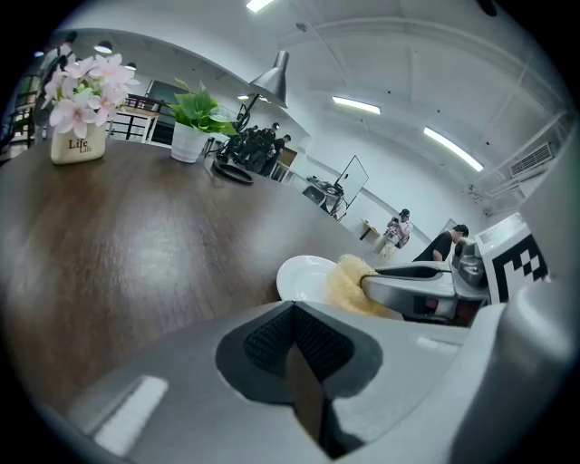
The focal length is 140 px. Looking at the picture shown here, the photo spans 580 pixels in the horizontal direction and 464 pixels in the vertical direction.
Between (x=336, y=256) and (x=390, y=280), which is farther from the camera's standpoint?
(x=336, y=256)

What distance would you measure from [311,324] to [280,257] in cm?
12.3

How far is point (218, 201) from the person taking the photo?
231 mm

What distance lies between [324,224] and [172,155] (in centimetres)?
54.3

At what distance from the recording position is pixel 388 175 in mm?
2898

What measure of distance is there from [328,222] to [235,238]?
474 mm

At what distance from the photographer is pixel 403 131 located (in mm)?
2226

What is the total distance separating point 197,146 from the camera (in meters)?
0.289

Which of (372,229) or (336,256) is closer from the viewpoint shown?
(336,256)

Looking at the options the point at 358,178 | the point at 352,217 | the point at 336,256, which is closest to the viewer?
the point at 336,256

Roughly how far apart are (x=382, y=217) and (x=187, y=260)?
3.828 m

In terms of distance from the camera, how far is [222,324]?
0.220 feet

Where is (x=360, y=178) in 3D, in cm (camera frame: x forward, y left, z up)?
(282.5, -157.1, 129.0)

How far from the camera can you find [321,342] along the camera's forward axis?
0.073m

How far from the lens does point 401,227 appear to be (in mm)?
2322

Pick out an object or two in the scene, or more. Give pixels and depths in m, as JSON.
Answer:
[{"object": "plate", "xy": [304, 275], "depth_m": 0.183}, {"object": "scrubber", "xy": [349, 285], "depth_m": 0.144}]

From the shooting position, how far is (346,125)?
11.139 ft

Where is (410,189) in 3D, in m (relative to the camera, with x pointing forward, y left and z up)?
(2.606, -2.876, 1.073)
